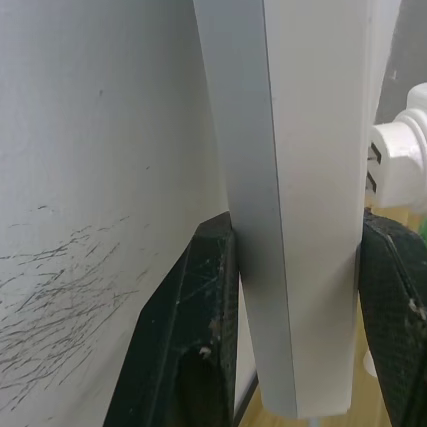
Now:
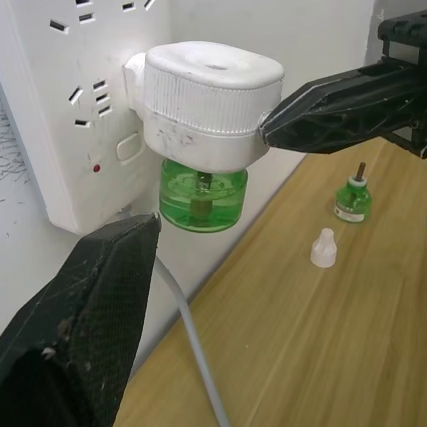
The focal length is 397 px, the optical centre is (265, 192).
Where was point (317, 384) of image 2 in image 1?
out of view
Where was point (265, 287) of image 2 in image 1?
hidden
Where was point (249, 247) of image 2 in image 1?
hidden
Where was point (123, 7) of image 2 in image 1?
hidden
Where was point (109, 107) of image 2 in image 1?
hidden
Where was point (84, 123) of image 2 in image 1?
hidden
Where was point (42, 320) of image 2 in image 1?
on the gripper
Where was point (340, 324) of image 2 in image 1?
out of view
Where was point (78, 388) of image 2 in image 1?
on the gripper
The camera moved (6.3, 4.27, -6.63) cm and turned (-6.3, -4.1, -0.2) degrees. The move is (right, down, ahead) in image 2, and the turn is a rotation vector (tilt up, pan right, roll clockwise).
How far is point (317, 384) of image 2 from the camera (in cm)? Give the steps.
Same point in image 1: out of view, so can't triangulate
Depth ~ 30.5 cm
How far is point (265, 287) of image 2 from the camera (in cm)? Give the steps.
Same point in image 1: hidden, so can't triangulate
Depth ~ 37.9 cm
